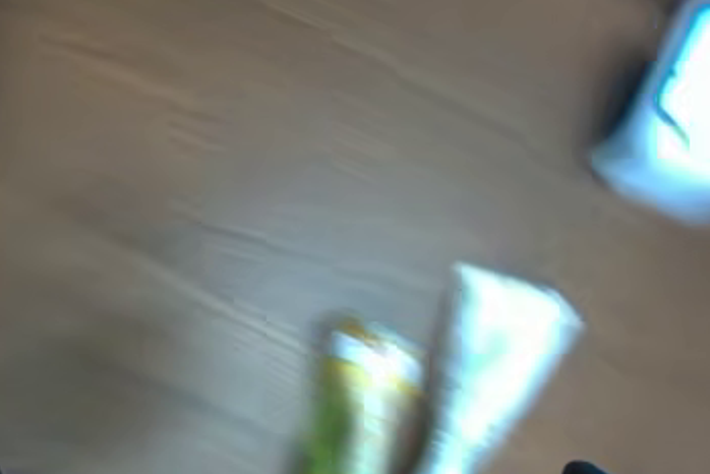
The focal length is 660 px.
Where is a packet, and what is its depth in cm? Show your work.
Pixel: (352, 428)
Edge pixels: (308, 418), (408, 438)
Size in pixels = sqrt((408 - 308)^2 + (438 - 418)^2) = 102 px
Physical size: about 7.2 cm
Distance from the camera = focal length * physical size / size in pixels = 660 * 7.2 / 102 = 46.6 cm
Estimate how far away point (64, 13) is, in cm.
46.6
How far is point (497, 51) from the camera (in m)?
0.52
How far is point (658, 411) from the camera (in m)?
0.51
